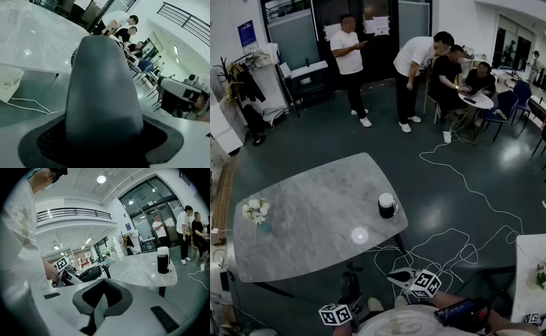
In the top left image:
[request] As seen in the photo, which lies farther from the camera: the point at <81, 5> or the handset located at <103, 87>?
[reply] The point at <81, 5>.
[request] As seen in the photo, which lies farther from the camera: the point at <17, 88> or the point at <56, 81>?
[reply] The point at <56, 81>.
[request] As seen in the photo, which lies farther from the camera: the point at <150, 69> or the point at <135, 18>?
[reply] The point at <150, 69>.
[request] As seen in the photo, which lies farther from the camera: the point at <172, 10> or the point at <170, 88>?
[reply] The point at <172, 10>.
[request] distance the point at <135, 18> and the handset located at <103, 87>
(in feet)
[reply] 8.1 ft.
